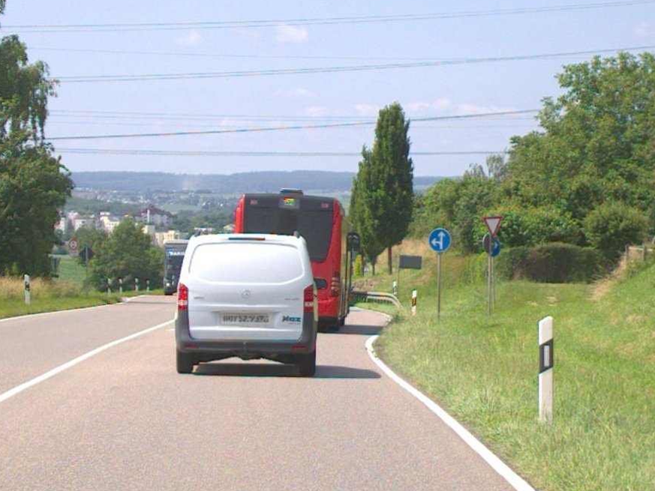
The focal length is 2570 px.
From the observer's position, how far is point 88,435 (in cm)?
2140

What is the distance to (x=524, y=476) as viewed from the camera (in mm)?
18205

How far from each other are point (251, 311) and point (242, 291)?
29cm

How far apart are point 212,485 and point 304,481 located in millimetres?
768

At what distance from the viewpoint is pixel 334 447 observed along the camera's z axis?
2071 cm

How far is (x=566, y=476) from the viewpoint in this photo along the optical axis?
56.7 ft

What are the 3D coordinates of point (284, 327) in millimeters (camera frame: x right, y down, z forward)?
(-550, 1047, 32877)

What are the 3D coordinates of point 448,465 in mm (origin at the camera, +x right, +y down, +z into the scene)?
(902, 1635, 19204)

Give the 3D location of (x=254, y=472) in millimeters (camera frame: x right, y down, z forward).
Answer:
(-514, 1596, 18148)

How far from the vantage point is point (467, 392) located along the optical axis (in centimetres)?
2782

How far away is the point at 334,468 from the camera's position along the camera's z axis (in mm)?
18583

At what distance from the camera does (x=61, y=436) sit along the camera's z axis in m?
21.3

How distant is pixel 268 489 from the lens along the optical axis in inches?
662

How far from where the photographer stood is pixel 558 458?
60.2ft
